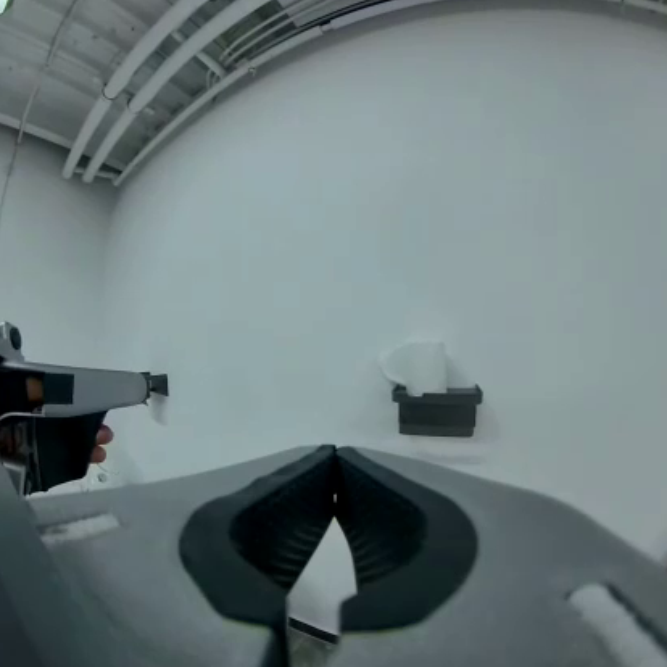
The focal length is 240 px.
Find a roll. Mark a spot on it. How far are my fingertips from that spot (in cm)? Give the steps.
Where the fingertips would meet: at (312, 443), depth ≈ 10.7 cm
Roll: at (419, 366), depth ≈ 47.5 cm
Forward = object depth - fingertip depth = 47.5 - 10.7 = 36.8 cm
Right of the fingertips ≈ 19.4 cm
Down from the fingertips ≈ 2.4 cm
Total distance = sqrt(forward^2 + right^2 + down^2) = sqrt(36.8^2 + 19.4^2 + 2.4^2) = 41.7 cm
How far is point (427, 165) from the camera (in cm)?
54.1
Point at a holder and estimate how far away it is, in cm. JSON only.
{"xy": [440, 411], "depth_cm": 47.6}
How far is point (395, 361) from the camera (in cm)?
55.2
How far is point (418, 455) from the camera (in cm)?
51.4
